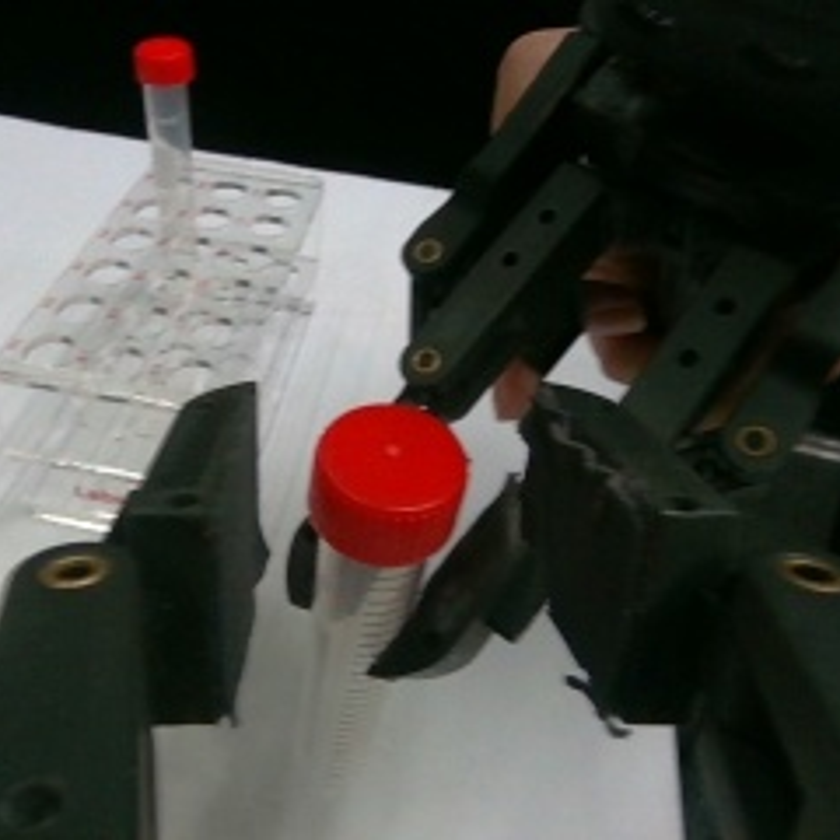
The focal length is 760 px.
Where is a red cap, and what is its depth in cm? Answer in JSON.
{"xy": [390, 481], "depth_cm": 9.8}
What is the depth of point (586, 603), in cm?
8.1
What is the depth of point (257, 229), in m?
0.311
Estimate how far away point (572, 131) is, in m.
0.145
